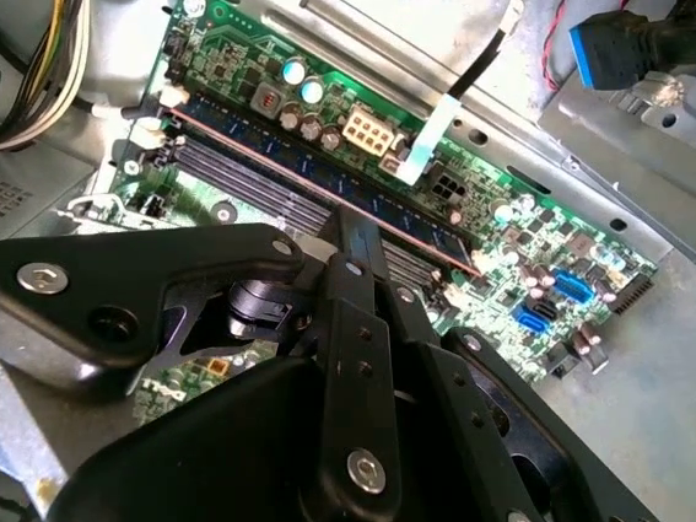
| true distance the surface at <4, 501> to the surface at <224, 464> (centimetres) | 23 |
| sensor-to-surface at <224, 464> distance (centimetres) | 6 |
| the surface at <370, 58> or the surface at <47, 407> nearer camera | surface at <47, 407> |
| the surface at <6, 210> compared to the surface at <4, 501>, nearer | surface at <6, 210> |
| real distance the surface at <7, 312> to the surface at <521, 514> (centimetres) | 7 |
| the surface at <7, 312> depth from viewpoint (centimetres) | 6 |
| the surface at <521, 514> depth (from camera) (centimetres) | 7 |
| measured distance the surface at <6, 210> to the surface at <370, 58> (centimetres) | 15 |
